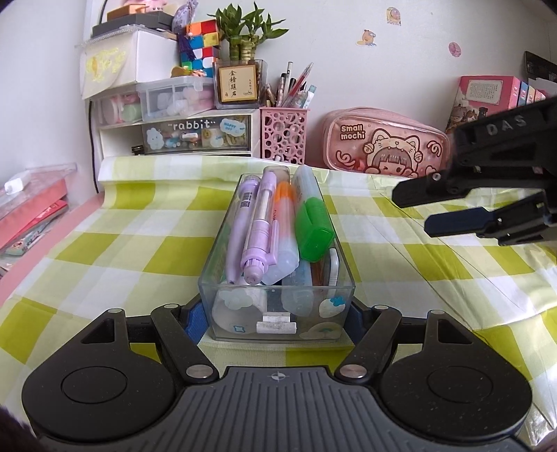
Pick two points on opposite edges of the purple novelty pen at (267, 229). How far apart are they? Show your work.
Real span ≈ 1.5 cm
Edges: (250, 225), (278, 232)
Apparent span = √((278 − 250)² + (232 − 225)²) = 29 px
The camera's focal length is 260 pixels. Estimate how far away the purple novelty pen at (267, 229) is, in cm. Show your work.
Depth = focal length × real span ÷ apparent span = 260 × 1.5 ÷ 29 = 13.4 cm
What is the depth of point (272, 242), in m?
0.13
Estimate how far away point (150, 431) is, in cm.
3.7
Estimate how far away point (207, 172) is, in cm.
29.4
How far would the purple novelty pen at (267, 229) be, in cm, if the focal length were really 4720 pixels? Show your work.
Depth = focal length × real span ÷ apparent span = 4720 × 1.5 ÷ 29 = 244.1 cm
